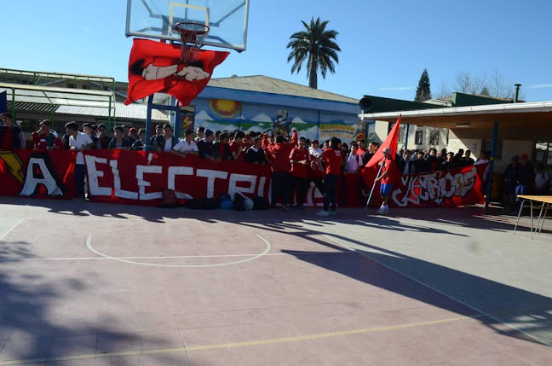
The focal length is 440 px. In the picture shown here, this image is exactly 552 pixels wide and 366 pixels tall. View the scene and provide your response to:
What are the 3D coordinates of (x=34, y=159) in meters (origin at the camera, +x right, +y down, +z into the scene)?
(-6.06, -0.58, 11.13)

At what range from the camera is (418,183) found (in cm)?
1493

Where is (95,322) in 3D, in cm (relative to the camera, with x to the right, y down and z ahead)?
(-180, 139, 443)

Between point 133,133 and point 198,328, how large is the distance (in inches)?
376

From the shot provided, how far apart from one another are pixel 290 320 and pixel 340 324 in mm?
541

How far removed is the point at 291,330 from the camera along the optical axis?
15.1 feet

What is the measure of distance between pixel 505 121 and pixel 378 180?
5.53 m

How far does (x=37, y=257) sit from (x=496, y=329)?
6.09 meters

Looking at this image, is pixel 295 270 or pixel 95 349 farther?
pixel 295 270

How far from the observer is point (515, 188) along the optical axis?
1501 centimetres

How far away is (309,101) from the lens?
3234 centimetres

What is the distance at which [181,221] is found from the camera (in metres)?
9.70

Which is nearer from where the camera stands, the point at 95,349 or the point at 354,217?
the point at 95,349

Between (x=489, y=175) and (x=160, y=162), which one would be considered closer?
(x=160, y=162)

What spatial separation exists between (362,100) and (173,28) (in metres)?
9.55

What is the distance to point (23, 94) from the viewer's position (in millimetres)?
22344

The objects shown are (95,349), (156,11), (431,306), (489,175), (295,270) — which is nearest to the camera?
(95,349)

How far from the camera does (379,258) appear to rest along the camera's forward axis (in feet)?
25.5

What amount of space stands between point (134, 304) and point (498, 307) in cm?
452

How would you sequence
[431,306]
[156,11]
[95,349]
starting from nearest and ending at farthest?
[95,349] → [431,306] → [156,11]

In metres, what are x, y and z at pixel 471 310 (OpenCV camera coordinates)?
(2.45, 1.59, 5.55)

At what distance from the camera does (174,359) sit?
3842 millimetres

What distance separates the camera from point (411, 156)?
53.0 feet
